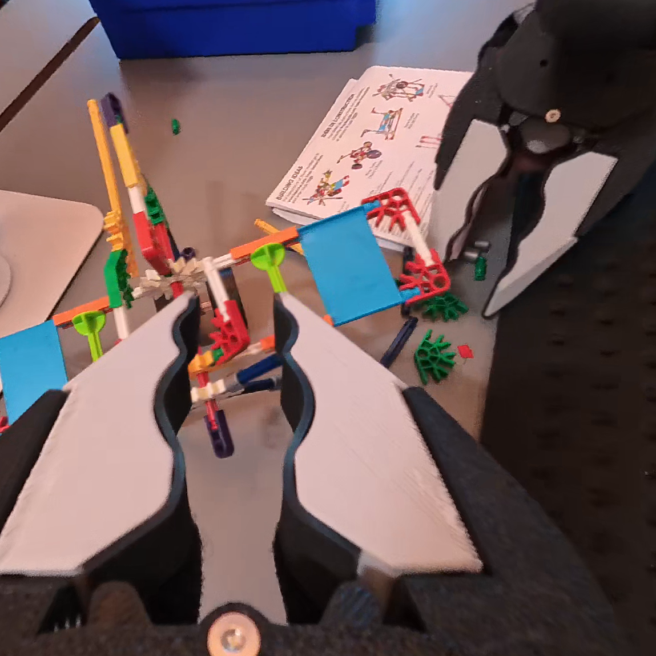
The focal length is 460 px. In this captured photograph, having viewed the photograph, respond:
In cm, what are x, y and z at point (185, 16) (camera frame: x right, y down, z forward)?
(-15.0, -31.4, 45.7)

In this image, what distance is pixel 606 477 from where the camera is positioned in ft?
0.83

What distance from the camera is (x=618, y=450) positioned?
0.26m

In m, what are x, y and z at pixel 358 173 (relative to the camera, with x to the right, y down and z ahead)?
(0.017, -0.120, 0.375)

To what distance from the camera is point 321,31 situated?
47.1cm

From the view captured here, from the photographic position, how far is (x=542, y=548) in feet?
0.23

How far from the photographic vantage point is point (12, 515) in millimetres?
60

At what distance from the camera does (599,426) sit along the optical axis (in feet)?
0.87

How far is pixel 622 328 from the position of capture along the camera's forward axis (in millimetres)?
298

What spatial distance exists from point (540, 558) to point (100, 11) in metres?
0.59

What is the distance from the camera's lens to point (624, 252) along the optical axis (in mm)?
329

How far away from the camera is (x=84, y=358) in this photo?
30.1 centimetres

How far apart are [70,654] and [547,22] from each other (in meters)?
0.22

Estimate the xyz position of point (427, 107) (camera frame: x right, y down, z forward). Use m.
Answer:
(0.075, -0.182, 0.413)
